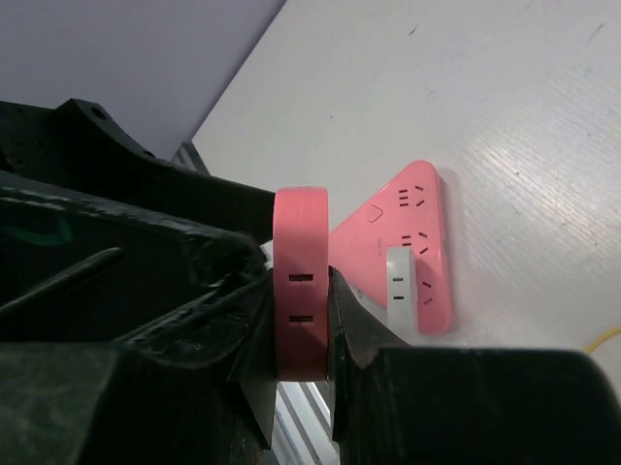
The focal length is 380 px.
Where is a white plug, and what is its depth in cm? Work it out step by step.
Position in the image: (401, 291)
Edge pixels: (400, 247), (402, 328)
Span in the image = sqrt((402 - 400)^2 + (328 - 247)^2) = 81 px
Real span: about 5.7 cm
Distance from the camera = focal length * real span / span in the image = 380 * 5.7 / 81 = 26.7 cm
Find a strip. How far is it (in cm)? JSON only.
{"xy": [422, 232], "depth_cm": 32.5}
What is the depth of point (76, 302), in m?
0.097
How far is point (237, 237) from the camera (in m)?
0.097
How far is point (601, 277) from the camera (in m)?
0.271
